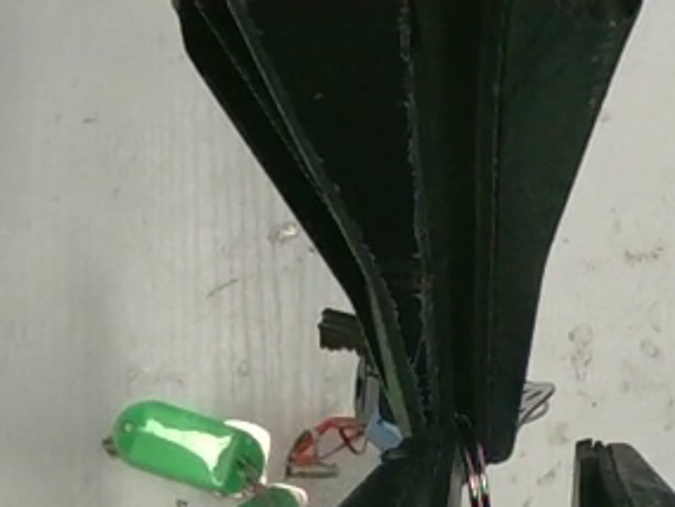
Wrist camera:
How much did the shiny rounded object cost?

Can't tell from the photo.

distance camera the spot at pixel 621,377
In millimetres, please. Roughly is fine. Return JSON.

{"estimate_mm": 398}

Relative to the camera, is the point at 183,446 farther off than the spot at pixel 455,5? Return JSON.

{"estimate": true}

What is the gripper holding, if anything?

I can't tell for sure, as the dark parts block the view of anything it may be holding.

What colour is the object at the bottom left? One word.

Green

Can you tell if the spot at pixel 242,354 is closer to the camera than the spot at pixel 548,245? Return JSON.

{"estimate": false}

is the point at 318,453 nearer to camera compared to the spot at pixel 290,162
Return JSON.

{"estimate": false}

